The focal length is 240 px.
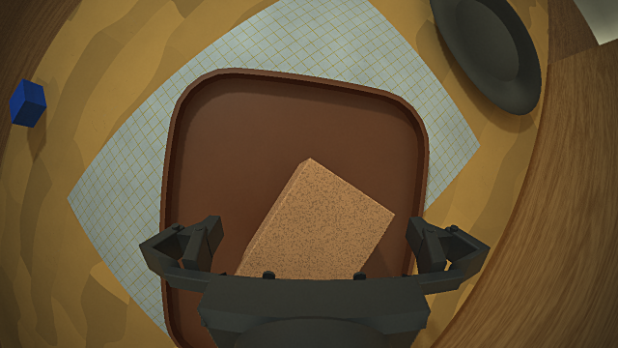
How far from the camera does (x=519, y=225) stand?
0.446 metres

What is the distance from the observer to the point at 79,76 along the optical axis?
0.175m

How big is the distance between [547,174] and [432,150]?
54.2 centimetres

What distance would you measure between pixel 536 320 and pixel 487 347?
4.84 inches

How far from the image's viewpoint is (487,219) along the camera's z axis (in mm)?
228

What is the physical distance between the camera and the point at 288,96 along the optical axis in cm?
20.0

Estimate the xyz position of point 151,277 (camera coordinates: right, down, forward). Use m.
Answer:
(-0.153, 0.101, 0.187)

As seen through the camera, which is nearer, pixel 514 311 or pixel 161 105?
pixel 161 105

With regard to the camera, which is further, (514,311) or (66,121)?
(514,311)

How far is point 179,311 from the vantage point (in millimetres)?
187

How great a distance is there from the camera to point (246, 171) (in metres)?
0.196

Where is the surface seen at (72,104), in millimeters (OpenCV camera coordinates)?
(-266, -78, 175)

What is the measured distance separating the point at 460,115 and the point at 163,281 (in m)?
0.335

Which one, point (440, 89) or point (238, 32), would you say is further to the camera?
point (440, 89)

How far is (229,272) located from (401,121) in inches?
8.10

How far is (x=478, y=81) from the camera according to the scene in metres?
0.211

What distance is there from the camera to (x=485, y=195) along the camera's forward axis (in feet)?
0.747
